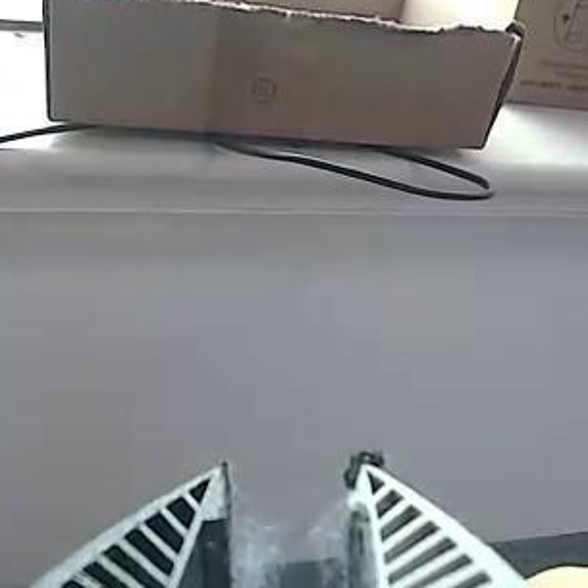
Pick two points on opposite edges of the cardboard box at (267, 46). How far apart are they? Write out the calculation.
Actual span ≈ 18.1 cm
Edge pixels: (46, 30), (513, 65)
Span in pixels = √((513 − 46)² + (65 − 30)²) = 468 px
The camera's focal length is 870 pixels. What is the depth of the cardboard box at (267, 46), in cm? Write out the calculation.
Distance from the camera = focal length × actual span / span in pixels = 870 × 18.1 / 468 = 33.6 cm
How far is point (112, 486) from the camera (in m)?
0.471
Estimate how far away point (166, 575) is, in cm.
11.2
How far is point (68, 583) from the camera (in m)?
0.108
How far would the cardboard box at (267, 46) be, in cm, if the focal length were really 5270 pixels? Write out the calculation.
Distance from the camera = focal length × actual span / span in pixels = 5270 × 18.1 / 468 = 203.8 cm
